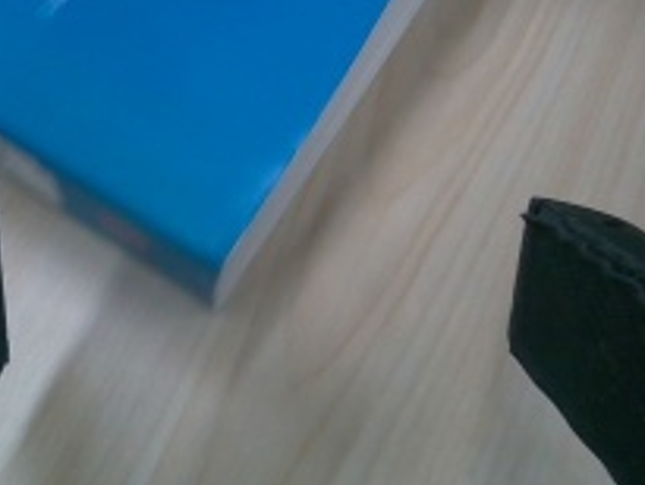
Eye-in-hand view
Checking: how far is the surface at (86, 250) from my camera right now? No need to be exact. 132 mm
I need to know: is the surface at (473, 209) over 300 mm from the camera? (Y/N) N
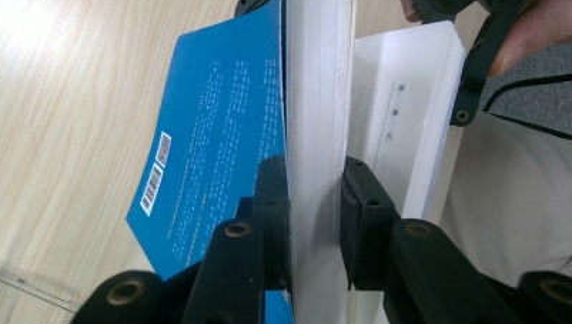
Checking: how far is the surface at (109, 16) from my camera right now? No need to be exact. 339 mm
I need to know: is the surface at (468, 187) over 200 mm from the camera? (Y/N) Y
